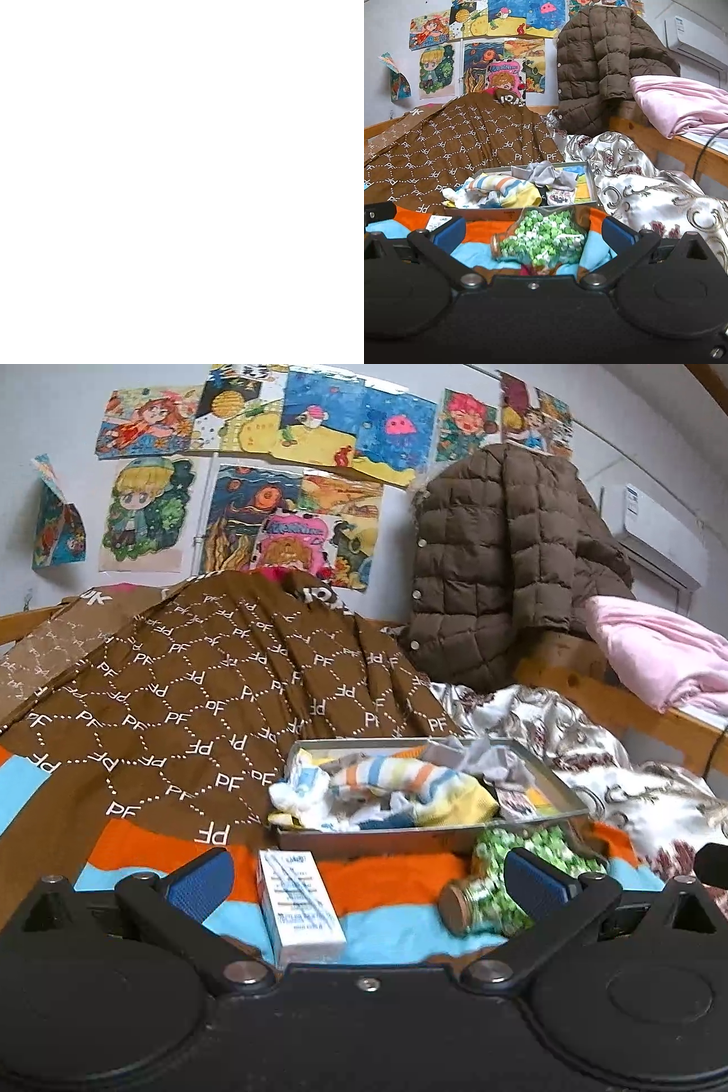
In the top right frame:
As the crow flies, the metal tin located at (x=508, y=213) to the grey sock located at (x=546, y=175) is 161mm.
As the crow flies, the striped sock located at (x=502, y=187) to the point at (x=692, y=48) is 2323mm.
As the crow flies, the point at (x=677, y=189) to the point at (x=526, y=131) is 806mm.
